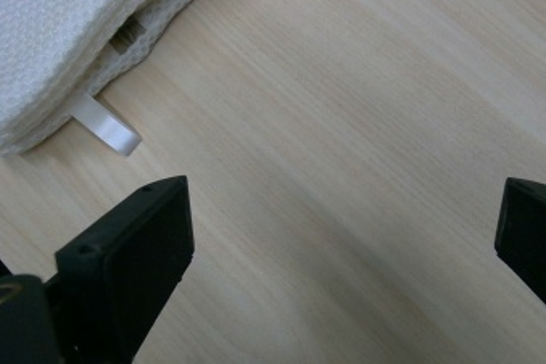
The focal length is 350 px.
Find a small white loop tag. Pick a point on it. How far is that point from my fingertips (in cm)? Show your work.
Where the fingertips would meet: pixel (341, 190), depth ~ 11.2 cm
Small white loop tag: pixel (92, 113), depth ~ 15.7 cm
Ahead = object depth - fingertip depth = 15.7 - 11.2 = 4.5 cm
Right of the fingertips ~ -10.8 cm
Down from the fingertips ~ -3.2 cm
Distance = sqrt(ahead**2 + right**2 + down**2) = sqrt(4.5**2 + (-10.8)**2 + (-3.2)**2) = 12.1 cm
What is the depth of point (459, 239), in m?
0.139
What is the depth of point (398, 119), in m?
0.148
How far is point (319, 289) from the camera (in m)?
0.141
